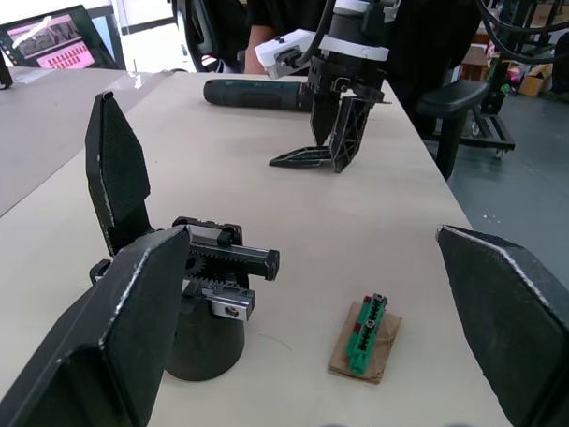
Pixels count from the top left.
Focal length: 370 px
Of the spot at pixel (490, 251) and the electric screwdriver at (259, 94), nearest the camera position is the spot at pixel (490, 251).
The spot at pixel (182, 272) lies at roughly 9 cm from the camera.
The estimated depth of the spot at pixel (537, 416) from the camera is 7 cm.
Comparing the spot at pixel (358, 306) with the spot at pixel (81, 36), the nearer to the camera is the spot at pixel (358, 306).
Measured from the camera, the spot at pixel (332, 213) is 33 cm away.
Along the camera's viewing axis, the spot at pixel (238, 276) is 18 cm out.
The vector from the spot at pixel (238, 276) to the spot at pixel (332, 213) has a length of 17 cm.
